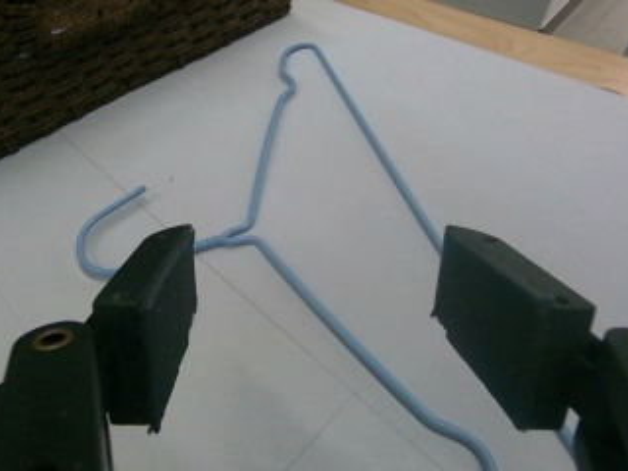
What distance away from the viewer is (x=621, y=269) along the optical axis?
0.234 m

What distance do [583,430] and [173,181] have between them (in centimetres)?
25.5

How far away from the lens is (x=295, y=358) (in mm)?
202

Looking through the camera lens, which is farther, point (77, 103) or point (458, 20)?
point (458, 20)

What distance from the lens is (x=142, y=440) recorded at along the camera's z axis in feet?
0.581

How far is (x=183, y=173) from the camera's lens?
280 millimetres

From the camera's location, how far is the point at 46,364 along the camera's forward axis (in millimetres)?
58

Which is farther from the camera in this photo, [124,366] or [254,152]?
[254,152]

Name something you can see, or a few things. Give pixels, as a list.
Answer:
- hanger (263,165)

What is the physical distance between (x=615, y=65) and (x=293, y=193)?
32.1 cm

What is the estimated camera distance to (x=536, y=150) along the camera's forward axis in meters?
0.293

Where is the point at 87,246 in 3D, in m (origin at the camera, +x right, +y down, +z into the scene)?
(-0.135, 0.006, 0.243)

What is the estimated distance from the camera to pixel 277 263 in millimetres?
233

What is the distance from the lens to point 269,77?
352 millimetres

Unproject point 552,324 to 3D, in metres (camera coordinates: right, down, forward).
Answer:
(0.038, 0.014, 0.072)

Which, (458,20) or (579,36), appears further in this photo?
(579,36)

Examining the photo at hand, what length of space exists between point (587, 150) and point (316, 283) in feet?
0.674

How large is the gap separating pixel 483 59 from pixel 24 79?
1.156 ft
